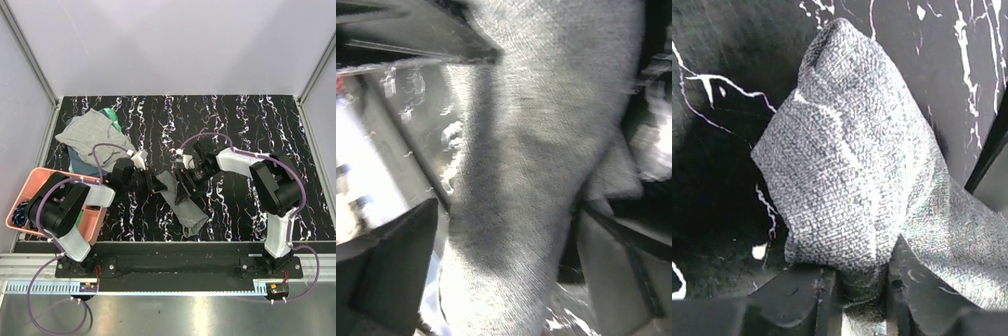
(1) Out of point 780,308 and the napkin at 850,189, which one is the farther away?
Solution: The napkin at 850,189.
(2) Which of the two, point 839,145 or point 959,189, is further from the camera?
Solution: Point 959,189.
(3) Which one is deeper in the image, point 939,73 or point 743,57?
Solution: Point 939,73.
(4) I want to know how far point 769,284 is from the camera.
Solution: 9.3 centimetres.
(5) Q: distance between the napkin at 850,189 and point 959,189?
Solution: 8.6 centimetres.
(6) From the camera, how far is point 865,208?
Solution: 11.5 centimetres.
(7) Distance between point 780,308 and point 769,284 please
Solution: 1.7 centimetres.
